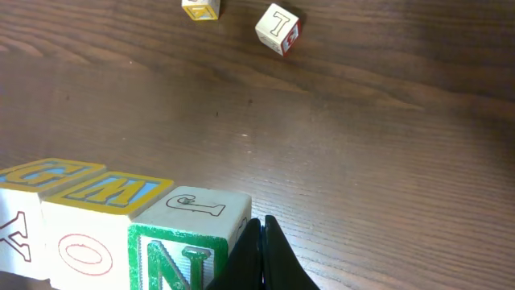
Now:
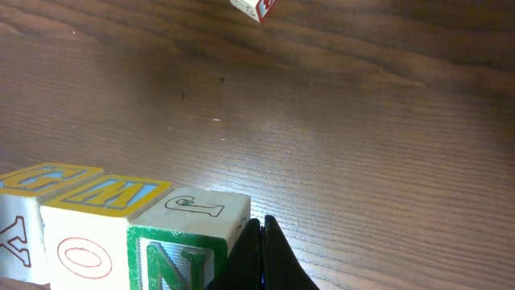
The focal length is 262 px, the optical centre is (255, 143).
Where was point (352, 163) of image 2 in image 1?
[362, 175]
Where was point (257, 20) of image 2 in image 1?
[281, 54]
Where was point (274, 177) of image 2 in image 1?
[293, 186]
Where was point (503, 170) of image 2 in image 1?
[498, 184]
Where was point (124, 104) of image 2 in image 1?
[167, 120]
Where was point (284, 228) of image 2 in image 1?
[300, 231]
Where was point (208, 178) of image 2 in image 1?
[234, 185]
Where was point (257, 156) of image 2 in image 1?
[278, 167]
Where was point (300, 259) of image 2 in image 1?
[314, 260]
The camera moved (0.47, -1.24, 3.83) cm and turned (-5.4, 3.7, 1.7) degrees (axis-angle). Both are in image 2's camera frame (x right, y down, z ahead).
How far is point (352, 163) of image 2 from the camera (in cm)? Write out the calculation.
Same point in image 1: (362, 175)
Lens distortion: small
Corrected for the turn = (362, 175) rotated by (5.4, -3.7, -1.7) degrees = (343, 147)
Shift in y = 147 - 163 = -16 px
Pixels from centre = 147 - 143 = 4 px
Depth = (focal length * move down - pixels from centre * move ahead) / shift = (262 * (-1.24) - 4 * 3.83) / (-16) = (-324.88 - 15.32) / (-16) = -340.2 / (-16) = 21.3 cm
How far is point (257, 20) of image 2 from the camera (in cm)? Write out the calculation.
Same point in image 1: (281, 54)
Lens distortion: small
Corrected for the turn = (281, 54) rotated by (5.4, -3.7, -1.7) degrees = (262, 25)
Shift in x = 262 - 257 = 5 px, too small to triangulate
Depth ≈ 21.5 cm
